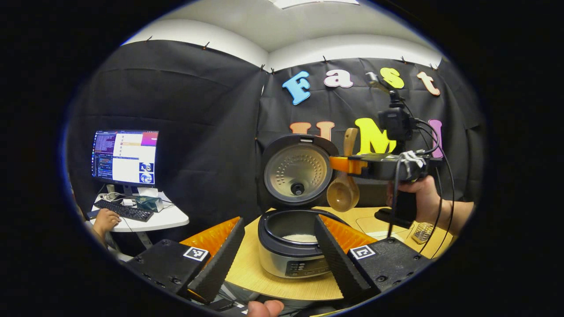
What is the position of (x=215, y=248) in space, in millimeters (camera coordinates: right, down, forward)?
(-48, 74, 75)

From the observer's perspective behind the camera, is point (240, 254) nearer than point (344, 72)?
Yes

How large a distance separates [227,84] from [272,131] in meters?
0.547

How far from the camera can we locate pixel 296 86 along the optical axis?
970 millimetres

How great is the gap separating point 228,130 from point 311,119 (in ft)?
1.911

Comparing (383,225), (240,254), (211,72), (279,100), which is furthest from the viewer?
(279,100)

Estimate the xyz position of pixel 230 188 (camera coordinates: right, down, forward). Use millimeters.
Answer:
(-352, 228, 909)

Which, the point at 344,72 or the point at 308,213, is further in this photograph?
the point at 344,72

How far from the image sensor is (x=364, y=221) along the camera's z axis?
0.518 metres

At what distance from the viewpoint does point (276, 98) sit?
3.456ft

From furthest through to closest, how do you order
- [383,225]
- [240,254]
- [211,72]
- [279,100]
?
1. [279,100]
2. [211,72]
3. [383,225]
4. [240,254]

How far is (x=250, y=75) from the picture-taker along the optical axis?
38.54 inches

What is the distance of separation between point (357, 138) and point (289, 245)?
76.2 cm

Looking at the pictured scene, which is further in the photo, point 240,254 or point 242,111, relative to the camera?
point 242,111

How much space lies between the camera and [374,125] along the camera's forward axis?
0.679 meters

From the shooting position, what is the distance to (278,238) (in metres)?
0.220

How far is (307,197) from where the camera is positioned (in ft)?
1.310

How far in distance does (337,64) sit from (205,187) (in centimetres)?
142.3

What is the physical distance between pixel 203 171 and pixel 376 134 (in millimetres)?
1103

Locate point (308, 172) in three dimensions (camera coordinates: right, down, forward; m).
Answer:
(0.076, 0.041, 0.378)

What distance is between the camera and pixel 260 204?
101.9 centimetres

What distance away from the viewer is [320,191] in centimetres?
39.5

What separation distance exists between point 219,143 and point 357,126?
2.932 feet
